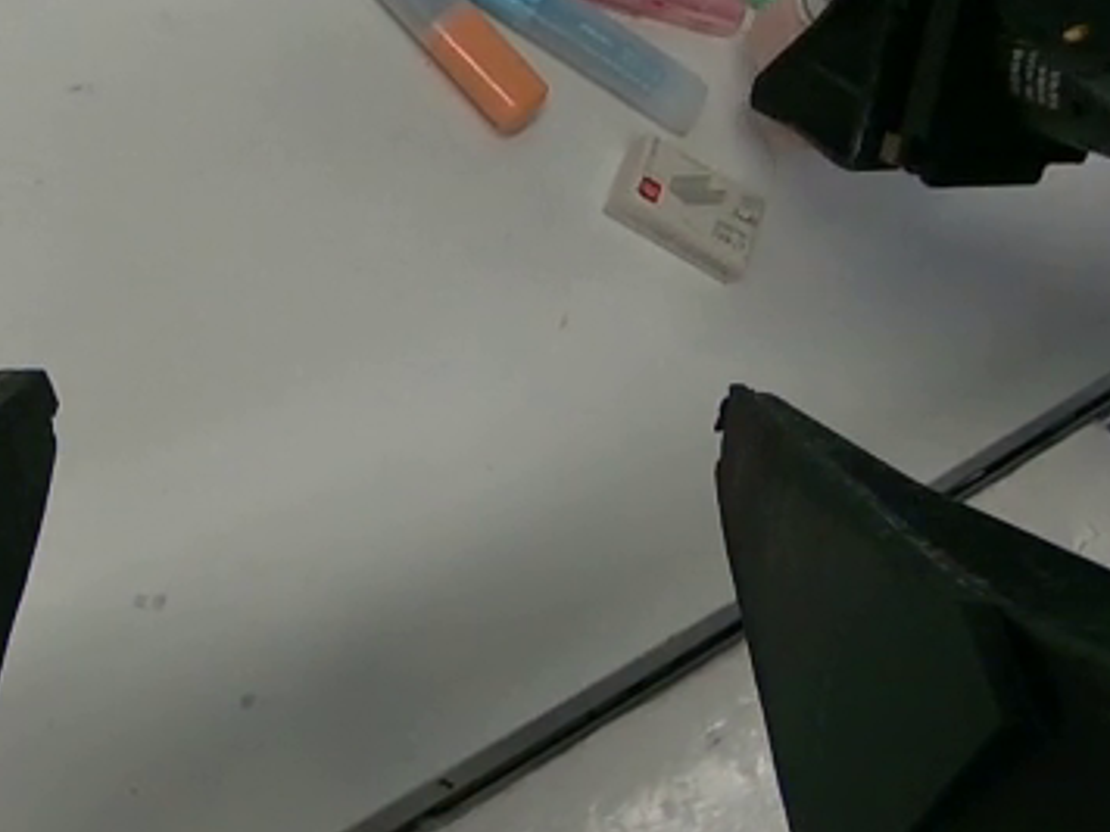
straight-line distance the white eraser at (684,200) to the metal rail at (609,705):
173 millimetres
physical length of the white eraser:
56 millimetres
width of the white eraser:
35 millimetres
